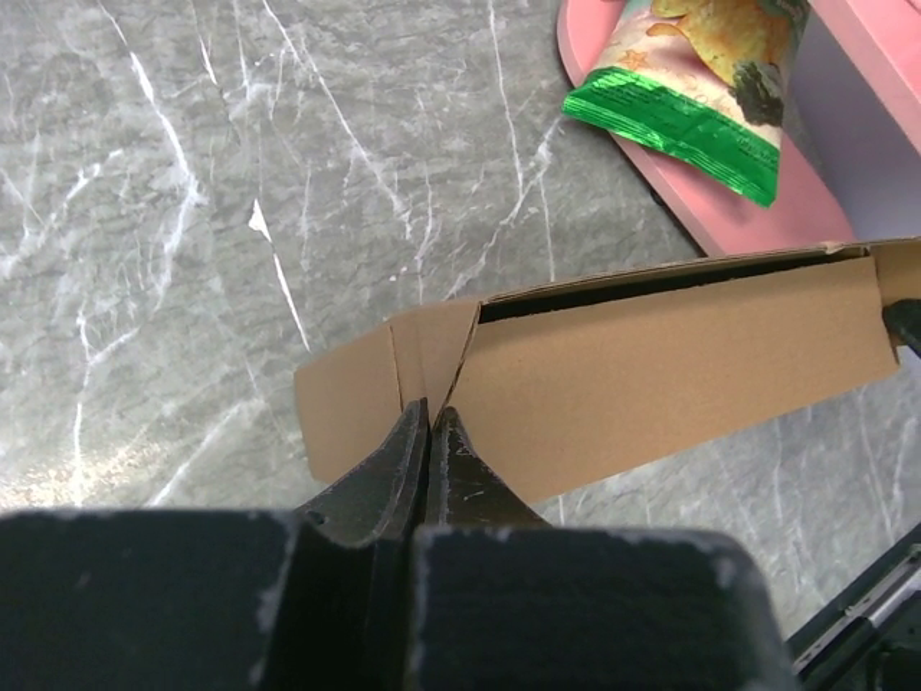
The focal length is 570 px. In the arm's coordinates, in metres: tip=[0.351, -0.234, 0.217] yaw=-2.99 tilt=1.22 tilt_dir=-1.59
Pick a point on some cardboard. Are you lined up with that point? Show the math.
Cardboard: at (583, 380)
Going straight down, the gripper lands at: (303, 470)
Gap right in the image ≈ 0.060 m
Gap up in the image ≈ 0.020 m
Image right, in the arm's axes = (cos(yaw), sin(yaw)) = (cos(-2.99), sin(-2.99)) = (-0.989, -0.151)
Image up, in the arm's axes = (-sin(yaw), cos(yaw)) = (0.151, -0.989)
Move = gap right * image right + gap up * image up = 0.060 * (-0.989, -0.151) + 0.020 * (0.151, -0.989) = (-0.056, -0.029) m
New position = tip + move = (0.351, -0.234) + (-0.056, -0.029) = (0.295, -0.263) m
Distance to move = sqrt((-0.056)^2 + (-0.029)^2) = 0.063 m
Lined up (within 0.02 m)? 0.063 >= 0.02, so no
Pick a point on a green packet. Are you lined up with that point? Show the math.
Green packet: at (688, 78)
Going straight down, the gripper lands at: (303, 470)
Gap right in the image ≈ 0.228 m
Gap up in the image ≈ 0.283 m
Image right, in the arm's axes = (cos(yaw), sin(yaw)) = (cos(-2.99), sin(-2.99)) = (-0.989, -0.151)
Image up, in the arm's axes = (-sin(yaw), cos(yaw)) = (0.151, -0.989)
Move = gap right * image right + gap up * image up = 0.228 * (-0.989, -0.151) + 0.283 * (0.151, -0.989) = (-0.183, -0.314) m
New position = tip + move = (0.351, -0.234) + (-0.183, -0.314) = (0.168, -0.548) m
Distance to move = sqrt((-0.183)^2 + (-0.314)^2) = 0.363 m
Lined up (within 0.02 m)? 0.363 >= 0.02, so no
